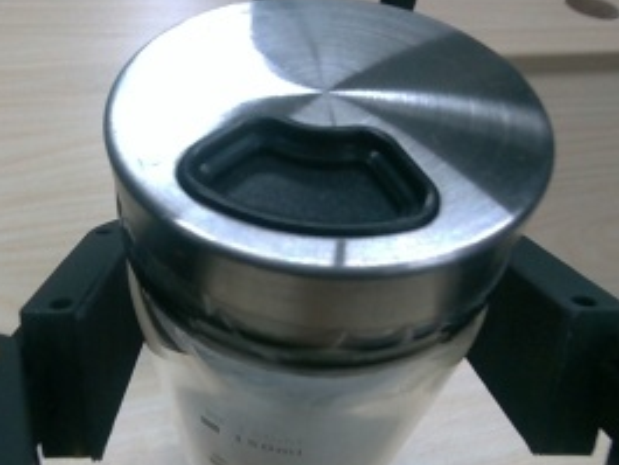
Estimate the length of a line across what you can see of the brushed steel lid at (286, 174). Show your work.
True size ≈ 5.6 cm
Edges: (115, 174), (550, 174)
Apparent size = 550 - 115 = 435 px
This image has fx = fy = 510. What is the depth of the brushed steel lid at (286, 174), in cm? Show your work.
Depth = focal length * true size / apparent size = 510 * 5.6 / 435 = 6.6 cm
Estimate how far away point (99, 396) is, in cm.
7.6
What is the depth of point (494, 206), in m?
0.062
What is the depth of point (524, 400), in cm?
8.0
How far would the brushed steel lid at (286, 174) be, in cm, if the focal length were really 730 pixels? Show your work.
Depth = focal length * true size / apparent size = 730 * 5.6 / 435 = 9.4 cm
